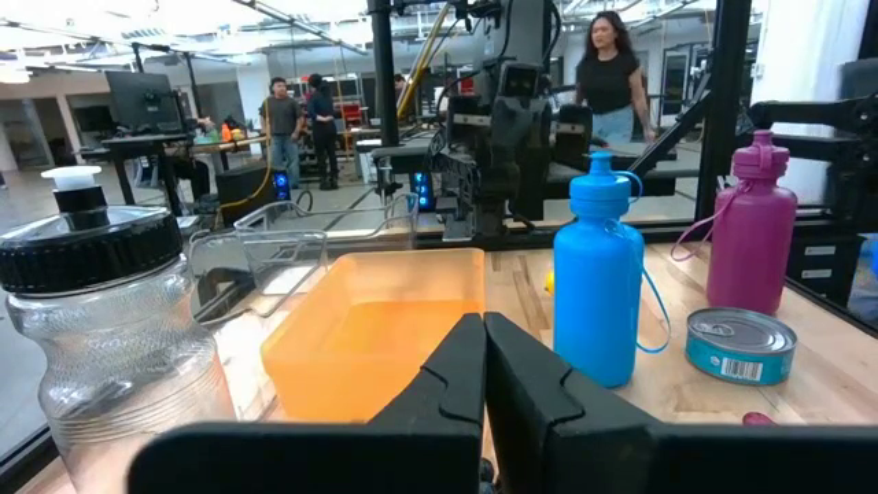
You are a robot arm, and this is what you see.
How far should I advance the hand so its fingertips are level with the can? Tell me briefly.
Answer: Something like 24.1 centimeters.
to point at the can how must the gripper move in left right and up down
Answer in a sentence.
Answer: Shift it 24.9 centimeters to the right and 15.0 centimeters down.
